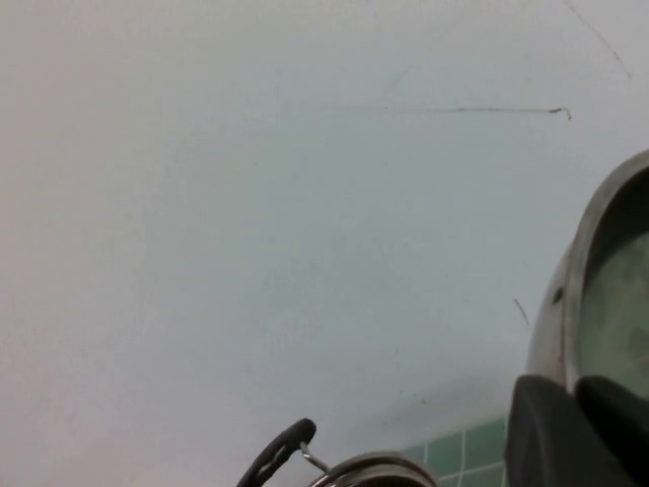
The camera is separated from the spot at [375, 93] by 0.372m.
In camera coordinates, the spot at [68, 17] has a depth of 0.399m.
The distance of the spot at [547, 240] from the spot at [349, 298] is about 0.141m.
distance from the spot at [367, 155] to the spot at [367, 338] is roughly 0.141m
